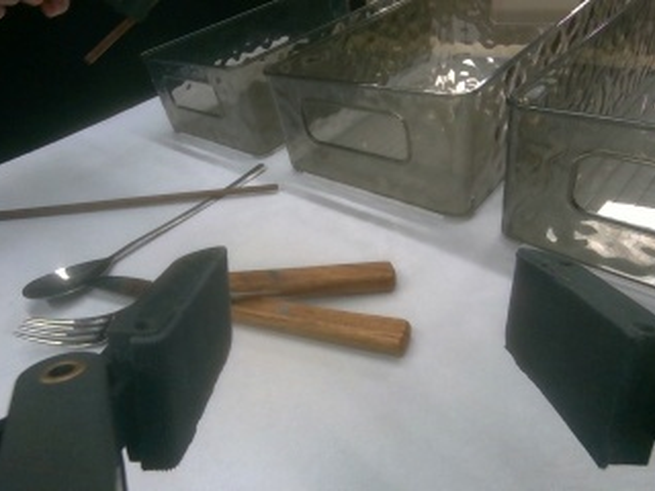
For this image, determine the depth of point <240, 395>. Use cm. 20.0
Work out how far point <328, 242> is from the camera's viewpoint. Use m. 0.270
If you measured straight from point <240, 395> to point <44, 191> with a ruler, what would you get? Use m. 0.324
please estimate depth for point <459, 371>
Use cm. 18.9
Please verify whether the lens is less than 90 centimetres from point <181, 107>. yes
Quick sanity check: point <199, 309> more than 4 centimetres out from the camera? yes
